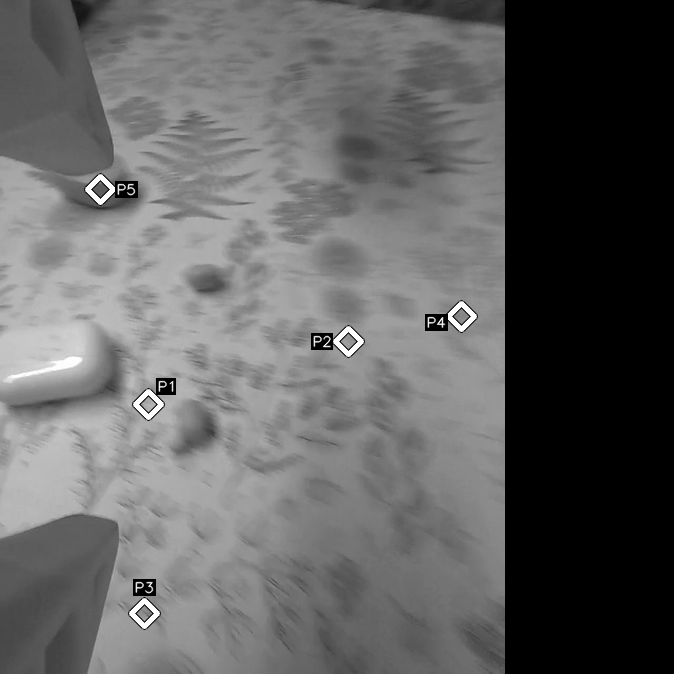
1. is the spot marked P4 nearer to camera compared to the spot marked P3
No.
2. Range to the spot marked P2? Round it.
25 cm.
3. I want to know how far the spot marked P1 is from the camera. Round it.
22 cm.
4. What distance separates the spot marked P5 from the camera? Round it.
29 cm.
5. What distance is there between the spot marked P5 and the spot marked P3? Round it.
26 cm.
